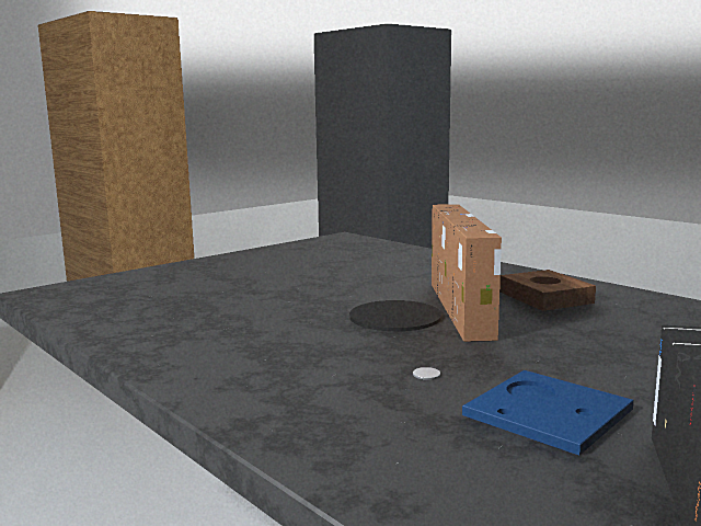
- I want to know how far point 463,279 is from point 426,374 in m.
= 0.120
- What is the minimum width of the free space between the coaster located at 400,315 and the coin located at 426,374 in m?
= 0.107
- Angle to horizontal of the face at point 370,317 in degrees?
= 0
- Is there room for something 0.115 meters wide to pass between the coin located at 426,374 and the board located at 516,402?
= No
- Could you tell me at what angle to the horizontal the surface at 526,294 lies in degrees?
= 90
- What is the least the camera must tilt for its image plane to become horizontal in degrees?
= 77
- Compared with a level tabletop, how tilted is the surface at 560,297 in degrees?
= 90
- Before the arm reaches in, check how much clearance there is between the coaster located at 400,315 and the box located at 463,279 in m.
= 0.008
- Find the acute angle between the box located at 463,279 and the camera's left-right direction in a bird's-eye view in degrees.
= 88
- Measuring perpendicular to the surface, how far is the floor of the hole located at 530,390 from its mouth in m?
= 0.004
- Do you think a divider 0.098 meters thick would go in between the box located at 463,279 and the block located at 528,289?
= No
